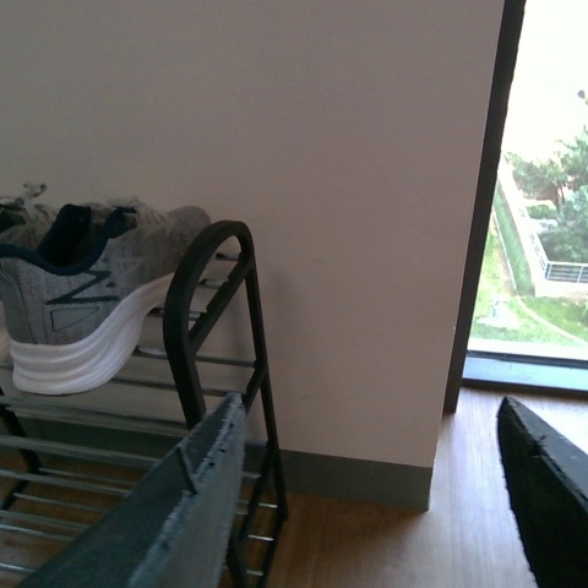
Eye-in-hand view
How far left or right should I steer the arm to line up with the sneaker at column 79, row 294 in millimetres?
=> Left: 186 millimetres
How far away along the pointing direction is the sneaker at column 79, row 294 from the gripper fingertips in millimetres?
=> Roughly 222 millimetres
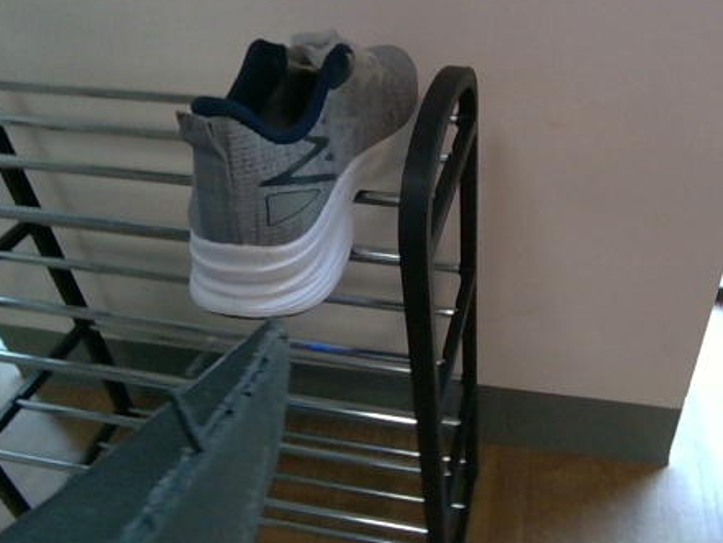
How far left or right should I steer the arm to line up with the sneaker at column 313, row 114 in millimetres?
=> Left: 85 millimetres
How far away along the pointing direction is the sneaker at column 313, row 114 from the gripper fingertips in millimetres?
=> Roughly 238 millimetres
